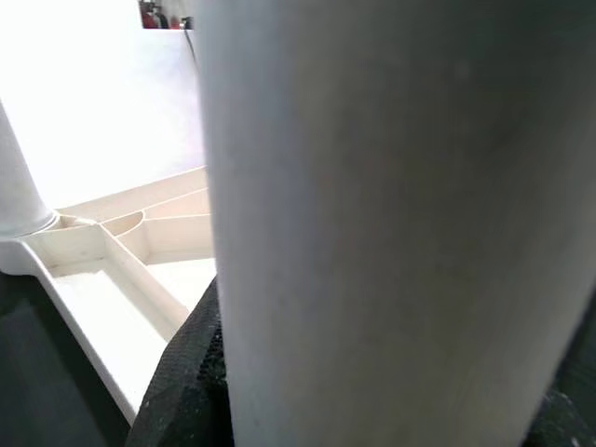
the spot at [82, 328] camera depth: 21.3 cm
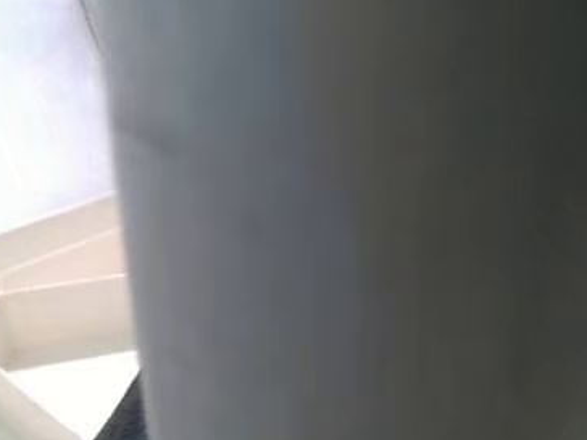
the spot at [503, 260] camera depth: 4.8 cm
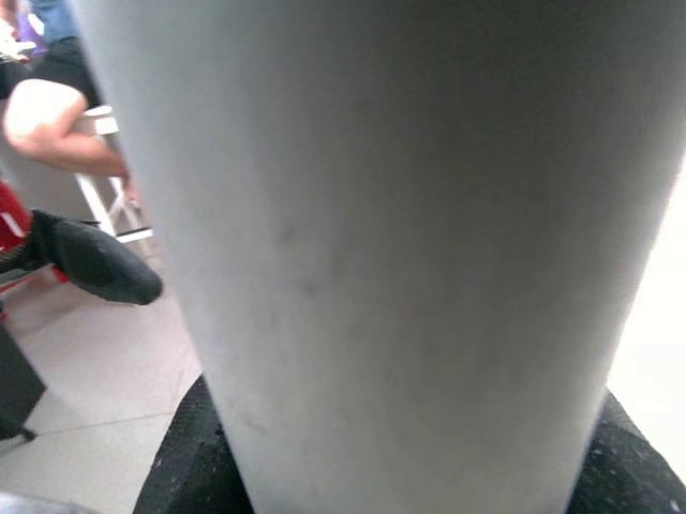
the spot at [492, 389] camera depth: 5.3 cm
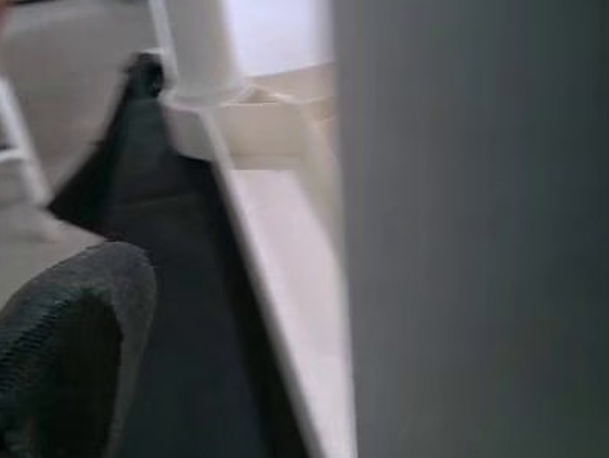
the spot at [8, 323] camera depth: 6.9 cm
